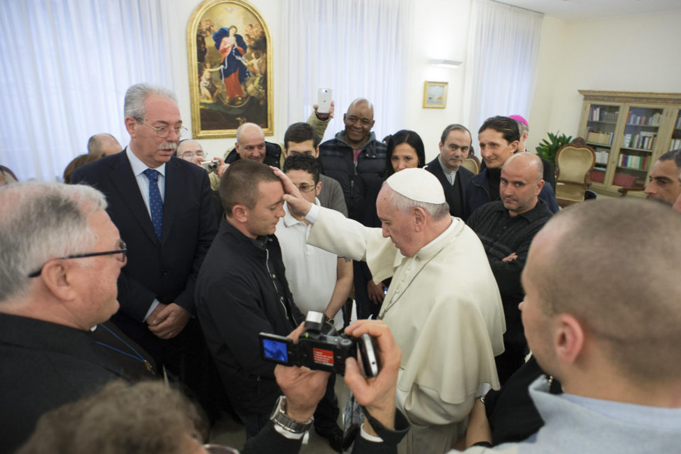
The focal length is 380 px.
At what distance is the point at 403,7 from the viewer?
273 inches

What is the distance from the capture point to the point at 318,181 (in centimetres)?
265

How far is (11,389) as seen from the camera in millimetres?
811

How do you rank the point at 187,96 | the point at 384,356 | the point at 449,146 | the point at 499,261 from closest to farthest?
the point at 384,356 → the point at 499,261 → the point at 449,146 → the point at 187,96

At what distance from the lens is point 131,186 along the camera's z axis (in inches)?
81.1

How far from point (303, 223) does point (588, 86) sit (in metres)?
10.3

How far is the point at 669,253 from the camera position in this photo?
630 millimetres

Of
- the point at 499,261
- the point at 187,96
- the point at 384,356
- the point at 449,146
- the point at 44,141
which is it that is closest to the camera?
the point at 384,356

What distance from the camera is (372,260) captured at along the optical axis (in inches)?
85.0

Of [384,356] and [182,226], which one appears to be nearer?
[384,356]

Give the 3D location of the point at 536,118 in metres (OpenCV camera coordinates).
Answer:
(5.35, -2.97, 10.27)

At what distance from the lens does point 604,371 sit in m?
0.67

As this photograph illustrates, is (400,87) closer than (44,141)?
No

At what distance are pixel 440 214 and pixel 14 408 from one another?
1.52 metres

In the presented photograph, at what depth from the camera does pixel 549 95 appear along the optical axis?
10.3 meters

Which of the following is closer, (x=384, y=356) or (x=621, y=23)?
(x=384, y=356)

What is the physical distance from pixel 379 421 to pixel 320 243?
4.09 ft

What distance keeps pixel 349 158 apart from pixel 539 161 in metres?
1.83

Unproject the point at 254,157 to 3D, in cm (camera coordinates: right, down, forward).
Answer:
(-77, -63, 340)

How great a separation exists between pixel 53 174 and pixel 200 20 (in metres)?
2.72

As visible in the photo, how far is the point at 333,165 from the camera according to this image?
3.67 metres

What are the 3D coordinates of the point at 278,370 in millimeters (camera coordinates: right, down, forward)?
(-180, 414, 1089)

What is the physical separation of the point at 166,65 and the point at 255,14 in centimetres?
153
